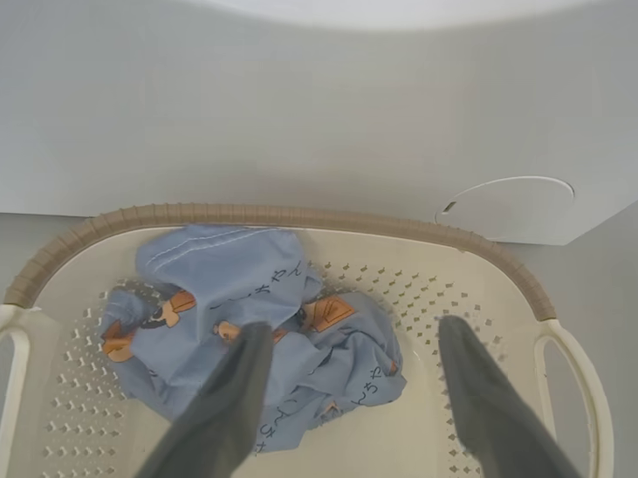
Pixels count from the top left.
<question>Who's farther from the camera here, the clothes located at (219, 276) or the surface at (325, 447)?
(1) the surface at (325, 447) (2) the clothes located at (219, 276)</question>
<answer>(1)</answer>
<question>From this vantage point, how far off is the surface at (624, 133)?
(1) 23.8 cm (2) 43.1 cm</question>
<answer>(1)</answer>
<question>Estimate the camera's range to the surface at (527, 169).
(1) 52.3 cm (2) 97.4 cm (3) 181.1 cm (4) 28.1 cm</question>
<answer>(4)</answer>
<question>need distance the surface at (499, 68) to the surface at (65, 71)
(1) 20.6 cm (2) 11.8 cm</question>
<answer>(1)</answer>
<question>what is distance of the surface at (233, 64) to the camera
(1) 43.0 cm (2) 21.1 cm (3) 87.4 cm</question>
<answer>(2)</answer>
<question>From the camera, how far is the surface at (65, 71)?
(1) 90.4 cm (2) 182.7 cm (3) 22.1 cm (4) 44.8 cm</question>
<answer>(3)</answer>
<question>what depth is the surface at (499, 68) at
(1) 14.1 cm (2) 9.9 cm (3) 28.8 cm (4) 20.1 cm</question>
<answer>(4)</answer>
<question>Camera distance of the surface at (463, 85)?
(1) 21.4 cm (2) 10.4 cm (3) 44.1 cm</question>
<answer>(1)</answer>
